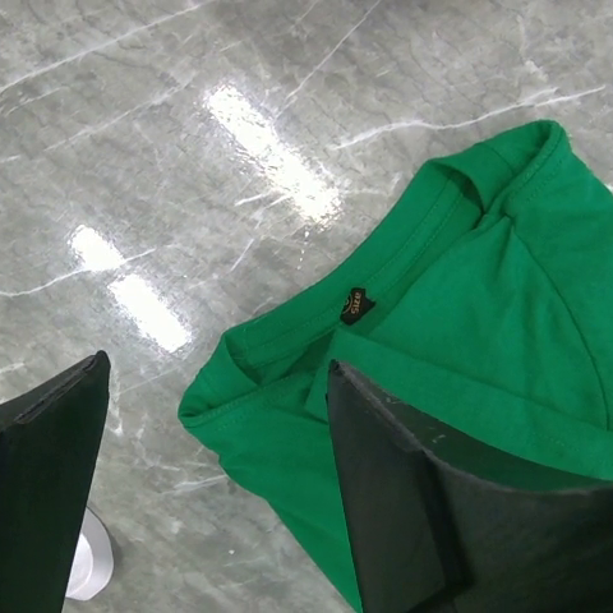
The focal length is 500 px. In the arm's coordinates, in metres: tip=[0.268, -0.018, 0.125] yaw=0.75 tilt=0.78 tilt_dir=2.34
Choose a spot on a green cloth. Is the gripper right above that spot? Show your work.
Green cloth: at (503, 268)
Spot straight below the gripper: (232, 320)
Error right in the picture ≈ 0.134 m
Error up in the picture ≈ 0.028 m
Picture right, in the arm's axes = (cos(yaw), sin(yaw)) = (cos(0.75), sin(0.75)) = (0.732, 0.682)
Picture up, in the arm's axes = (-sin(yaw), cos(yaw)) = (-0.682, 0.732)
Move = error right × picture right + error up × picture up = 0.134 × (0.732, 0.682) + 0.028 × (-0.682, 0.732) = (0.079, 0.112) m
Goal = tip + move = (0.268, -0.018) + (0.079, 0.112) = (0.347, 0.094) m
Length of the move = √(0.079² + 0.112²) = 0.137 m
Lined up (within 0.02 m)? 0.137 ≥ 0.02, so no
